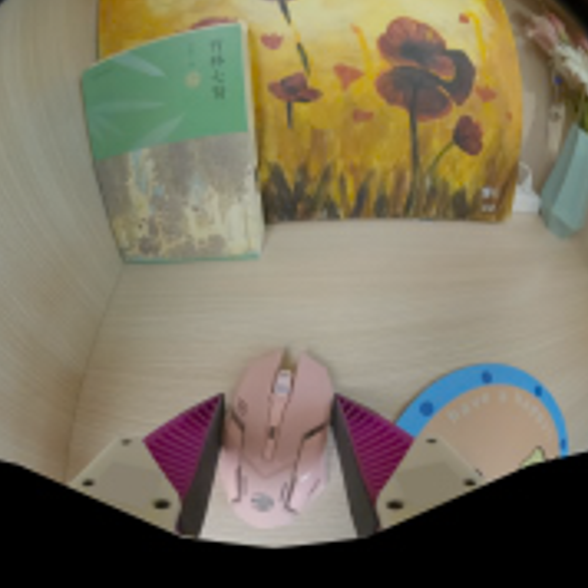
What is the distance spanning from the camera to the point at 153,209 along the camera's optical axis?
10.17 inches

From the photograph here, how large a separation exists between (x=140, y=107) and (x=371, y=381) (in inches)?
12.07

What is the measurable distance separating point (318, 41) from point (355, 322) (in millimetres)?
268

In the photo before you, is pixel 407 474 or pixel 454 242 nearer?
pixel 407 474

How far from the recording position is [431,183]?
0.939 feet

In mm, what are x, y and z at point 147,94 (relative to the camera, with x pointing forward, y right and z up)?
(185, -127, 178)

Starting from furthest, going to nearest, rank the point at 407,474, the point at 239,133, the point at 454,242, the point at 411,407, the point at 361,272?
1. the point at 454,242
2. the point at 361,272
3. the point at 239,133
4. the point at 411,407
5. the point at 407,474

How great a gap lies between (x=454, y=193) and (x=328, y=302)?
0.683 feet

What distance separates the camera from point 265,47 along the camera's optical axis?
19.7 centimetres

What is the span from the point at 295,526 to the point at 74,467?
188 mm

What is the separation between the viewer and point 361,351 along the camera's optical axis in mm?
225

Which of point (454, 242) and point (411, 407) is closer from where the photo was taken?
point (411, 407)

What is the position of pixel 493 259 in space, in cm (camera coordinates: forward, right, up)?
(28.4, 24.2, 3.9)

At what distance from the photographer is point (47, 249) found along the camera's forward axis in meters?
0.171

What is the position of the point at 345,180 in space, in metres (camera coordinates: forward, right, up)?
(0.288, 0.056, 0.120)

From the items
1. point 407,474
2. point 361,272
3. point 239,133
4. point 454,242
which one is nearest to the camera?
point 407,474

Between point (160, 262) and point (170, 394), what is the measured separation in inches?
6.21

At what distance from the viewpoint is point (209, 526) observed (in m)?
0.140

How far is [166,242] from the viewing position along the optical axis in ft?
0.927

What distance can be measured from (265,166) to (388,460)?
277 mm

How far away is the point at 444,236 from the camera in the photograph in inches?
12.18

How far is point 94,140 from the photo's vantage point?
205mm

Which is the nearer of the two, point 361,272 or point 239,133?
point 239,133
